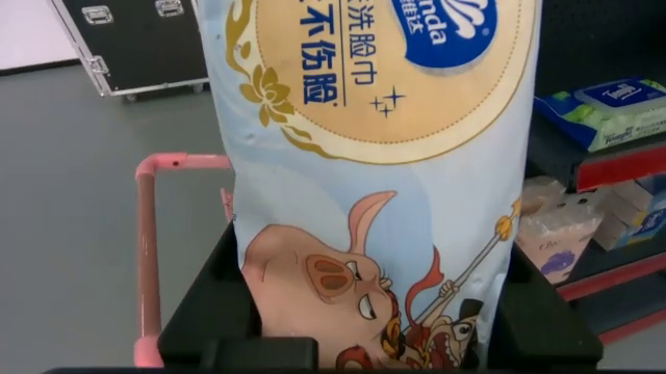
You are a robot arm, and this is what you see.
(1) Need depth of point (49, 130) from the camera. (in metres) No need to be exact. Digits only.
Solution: 2.14
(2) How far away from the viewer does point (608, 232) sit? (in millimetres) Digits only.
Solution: 828
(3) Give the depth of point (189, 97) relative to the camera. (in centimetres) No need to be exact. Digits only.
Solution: 239
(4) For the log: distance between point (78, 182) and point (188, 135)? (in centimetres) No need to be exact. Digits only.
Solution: 63
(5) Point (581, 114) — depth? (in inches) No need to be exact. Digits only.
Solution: 19
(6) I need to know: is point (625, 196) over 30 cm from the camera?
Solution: yes
